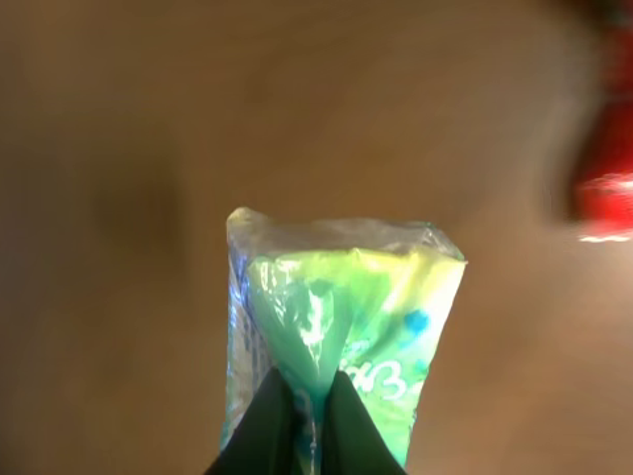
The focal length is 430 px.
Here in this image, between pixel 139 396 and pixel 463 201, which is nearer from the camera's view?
pixel 463 201

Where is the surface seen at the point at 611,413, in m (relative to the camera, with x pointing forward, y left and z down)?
(0.261, -0.178, 0.107)

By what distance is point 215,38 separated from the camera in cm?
25.1

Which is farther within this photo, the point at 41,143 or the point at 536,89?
the point at 41,143

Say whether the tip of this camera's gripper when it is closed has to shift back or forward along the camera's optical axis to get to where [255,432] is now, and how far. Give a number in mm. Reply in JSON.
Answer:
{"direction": "back", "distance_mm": 29}

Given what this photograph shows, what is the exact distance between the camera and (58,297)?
0.30 metres

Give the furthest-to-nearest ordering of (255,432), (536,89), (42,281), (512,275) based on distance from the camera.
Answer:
1. (42,281)
2. (512,275)
3. (536,89)
4. (255,432)

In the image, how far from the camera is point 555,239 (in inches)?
9.67

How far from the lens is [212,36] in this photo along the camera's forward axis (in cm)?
25.1

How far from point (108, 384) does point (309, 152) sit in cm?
22.4

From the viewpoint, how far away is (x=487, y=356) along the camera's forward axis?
0.27 meters

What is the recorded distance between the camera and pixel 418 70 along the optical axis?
239mm

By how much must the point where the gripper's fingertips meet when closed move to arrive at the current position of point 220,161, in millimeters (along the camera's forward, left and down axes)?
(170, 57, -82)

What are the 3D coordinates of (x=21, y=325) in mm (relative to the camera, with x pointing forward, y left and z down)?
(311, 220, 65)

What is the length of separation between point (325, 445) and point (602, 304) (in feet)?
0.79

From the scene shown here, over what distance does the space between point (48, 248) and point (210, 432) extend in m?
0.17

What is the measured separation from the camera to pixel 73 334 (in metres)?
0.31

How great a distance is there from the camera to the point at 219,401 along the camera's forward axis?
0.30m

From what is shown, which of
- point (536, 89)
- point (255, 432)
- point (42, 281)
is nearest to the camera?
point (255, 432)

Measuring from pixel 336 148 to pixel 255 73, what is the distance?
0.07 meters

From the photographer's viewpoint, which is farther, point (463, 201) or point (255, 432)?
point (463, 201)

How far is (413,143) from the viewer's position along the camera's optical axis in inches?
9.70

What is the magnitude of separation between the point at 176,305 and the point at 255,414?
234 millimetres

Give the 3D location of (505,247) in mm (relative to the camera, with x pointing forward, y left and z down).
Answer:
(250, -110, 6)

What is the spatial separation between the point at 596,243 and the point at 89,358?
34.1 cm

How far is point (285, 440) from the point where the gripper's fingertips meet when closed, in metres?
0.03

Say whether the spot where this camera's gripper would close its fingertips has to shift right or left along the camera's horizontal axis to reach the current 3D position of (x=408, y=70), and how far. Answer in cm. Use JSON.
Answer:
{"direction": "right", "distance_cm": 5.4}
